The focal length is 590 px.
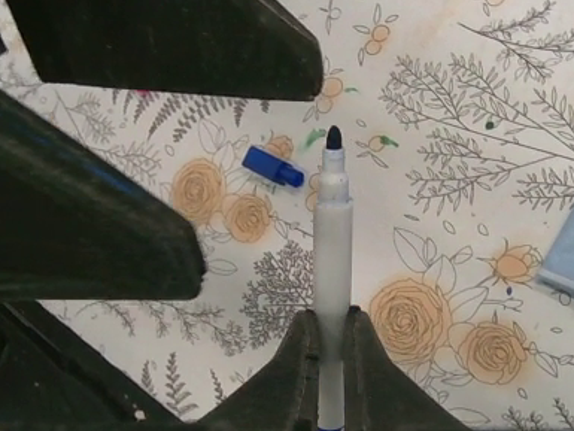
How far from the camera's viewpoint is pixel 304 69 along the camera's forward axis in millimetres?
127

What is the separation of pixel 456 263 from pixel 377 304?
4.2cm

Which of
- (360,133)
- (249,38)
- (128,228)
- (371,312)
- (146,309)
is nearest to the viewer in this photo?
(128,228)

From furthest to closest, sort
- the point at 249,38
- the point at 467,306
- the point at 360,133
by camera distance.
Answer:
the point at 360,133
the point at 467,306
the point at 249,38

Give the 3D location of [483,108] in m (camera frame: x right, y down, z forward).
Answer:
(0.090, -0.049, 0.264)

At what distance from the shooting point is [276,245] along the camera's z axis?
308 millimetres

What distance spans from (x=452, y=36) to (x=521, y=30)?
3.2cm

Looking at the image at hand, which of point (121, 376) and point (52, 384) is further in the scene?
point (52, 384)

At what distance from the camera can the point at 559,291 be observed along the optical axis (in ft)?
0.76

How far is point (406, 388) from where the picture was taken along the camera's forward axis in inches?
3.62

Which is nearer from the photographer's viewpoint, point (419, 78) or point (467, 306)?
point (467, 306)

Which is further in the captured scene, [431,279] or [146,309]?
[146,309]

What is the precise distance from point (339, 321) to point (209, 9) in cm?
7.4

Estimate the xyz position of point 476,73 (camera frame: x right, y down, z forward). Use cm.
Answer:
(8.8, -6.6, 27.0)

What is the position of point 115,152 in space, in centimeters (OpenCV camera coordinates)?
(-10.8, -3.9, 38.5)

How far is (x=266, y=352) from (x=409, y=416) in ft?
0.74

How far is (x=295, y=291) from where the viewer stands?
0.30m

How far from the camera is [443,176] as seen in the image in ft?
0.88

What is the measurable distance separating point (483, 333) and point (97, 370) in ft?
0.77

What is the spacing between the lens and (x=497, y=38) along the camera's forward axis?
0.878ft

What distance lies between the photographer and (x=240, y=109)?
33.8 cm

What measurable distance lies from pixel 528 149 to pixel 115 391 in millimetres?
267

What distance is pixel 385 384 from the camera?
9.4 cm
